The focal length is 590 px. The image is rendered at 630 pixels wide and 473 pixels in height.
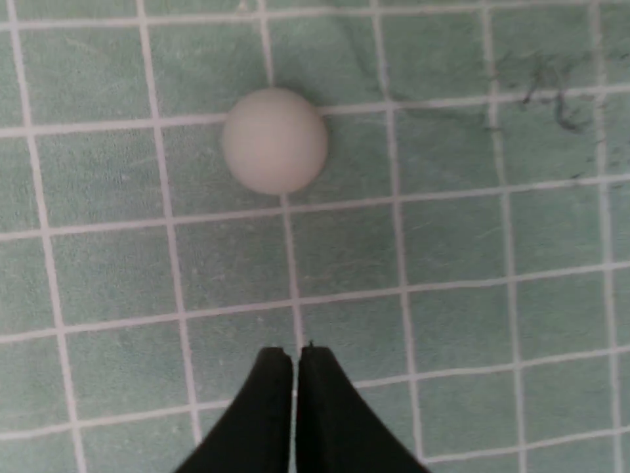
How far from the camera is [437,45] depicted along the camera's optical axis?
0.253 meters

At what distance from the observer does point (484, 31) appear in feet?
0.843

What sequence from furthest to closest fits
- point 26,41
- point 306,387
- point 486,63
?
point 486,63 → point 26,41 → point 306,387

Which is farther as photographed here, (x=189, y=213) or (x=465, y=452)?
(x=465, y=452)

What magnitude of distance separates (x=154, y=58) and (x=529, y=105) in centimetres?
15.9

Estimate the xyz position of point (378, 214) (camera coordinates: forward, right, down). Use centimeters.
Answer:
(25.1, 2.7, -0.9)

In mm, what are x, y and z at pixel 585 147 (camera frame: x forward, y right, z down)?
(268, 118, -39)

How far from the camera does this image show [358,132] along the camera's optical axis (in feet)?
0.812

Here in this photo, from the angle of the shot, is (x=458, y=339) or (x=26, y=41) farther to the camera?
(x=458, y=339)

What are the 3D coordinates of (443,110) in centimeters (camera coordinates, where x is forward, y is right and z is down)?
(25.4, 5.4, -5.3)

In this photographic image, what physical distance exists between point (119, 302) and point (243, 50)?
112mm

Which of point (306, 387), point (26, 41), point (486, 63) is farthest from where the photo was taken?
point (486, 63)

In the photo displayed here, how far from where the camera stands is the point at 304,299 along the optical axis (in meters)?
0.247

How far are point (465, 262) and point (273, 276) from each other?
3.28 inches

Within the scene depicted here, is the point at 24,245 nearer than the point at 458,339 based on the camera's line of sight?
Yes

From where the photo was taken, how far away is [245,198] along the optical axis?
0.240 meters

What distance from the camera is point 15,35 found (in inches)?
8.67

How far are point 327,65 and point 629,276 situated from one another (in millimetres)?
165

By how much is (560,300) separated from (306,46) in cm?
15.6

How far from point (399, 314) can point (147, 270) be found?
107mm

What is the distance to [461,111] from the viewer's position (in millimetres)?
256

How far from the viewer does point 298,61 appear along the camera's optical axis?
0.793ft

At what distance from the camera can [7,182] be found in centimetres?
22.1
